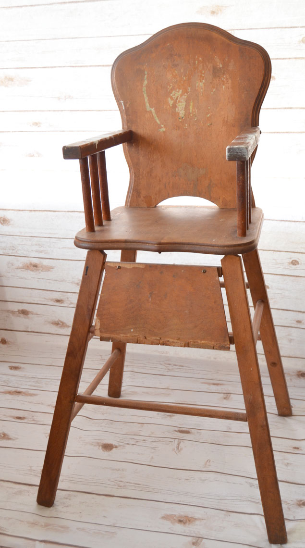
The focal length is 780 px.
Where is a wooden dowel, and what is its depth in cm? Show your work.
Position in the image: (161, 407)
Endpoints: (76, 397), (245, 417)
Size in the image = sqrt((245 - 76)^2 + (417 - 397)^2) = 170 px
Physical size ≈ 33.9 cm
Distance from the camera = focal length * physical size / size in the image = 780 * 33.9 / 170 = 155.5 cm
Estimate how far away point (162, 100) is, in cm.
178.1
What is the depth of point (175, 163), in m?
1.80
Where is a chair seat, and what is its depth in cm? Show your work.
Position in the image: (173, 230)
Endpoints: (76, 235), (260, 228)
Size in the image = sqrt((260 - 76)^2 + (235 - 228)^2) = 184 px
Physical size ≈ 37.0 cm
Distance from the camera = focal length * physical size / size in the image = 780 * 37.0 / 184 = 156.8 cm
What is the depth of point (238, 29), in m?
1.89
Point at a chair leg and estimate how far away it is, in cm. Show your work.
Position in the image: (70, 376)
Endpoints: (43, 505), (98, 251)
Size in the image = sqrt((98 - 43)^2 + (505 - 251)^2) = 260 px
Physical size ≈ 52.6 cm
Distance from the camera = focal length * physical size / size in the image = 780 * 52.6 / 260 = 157.8 cm
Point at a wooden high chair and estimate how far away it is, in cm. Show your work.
Position in the image: (175, 299)
Endpoints: (187, 23), (271, 541)
Size in the image = sqrt((271 - 187)^2 + (541 - 23)^2) = 525 px
Physical size ≈ 110.2 cm
Distance from the camera = focal length * physical size / size in the image = 780 * 110.2 / 525 = 163.7 cm
